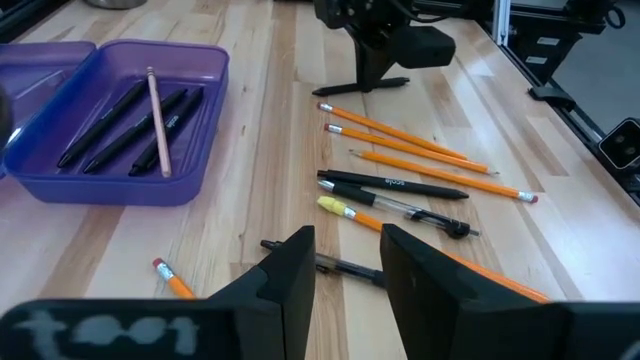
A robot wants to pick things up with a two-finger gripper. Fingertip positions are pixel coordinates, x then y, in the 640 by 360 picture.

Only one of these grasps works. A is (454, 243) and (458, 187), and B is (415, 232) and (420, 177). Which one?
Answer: B

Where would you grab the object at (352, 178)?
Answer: [[407, 178], [416, 230]]

